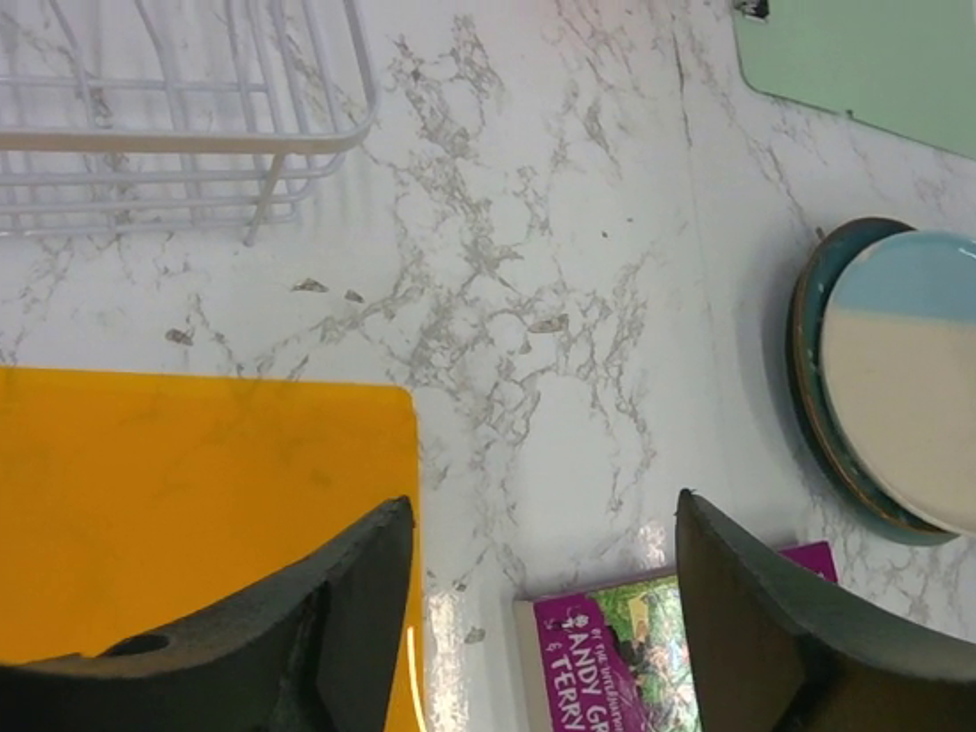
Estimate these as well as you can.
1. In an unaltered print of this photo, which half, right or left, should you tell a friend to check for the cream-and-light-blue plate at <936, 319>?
Right.
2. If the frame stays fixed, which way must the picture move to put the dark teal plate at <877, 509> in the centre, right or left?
Left.
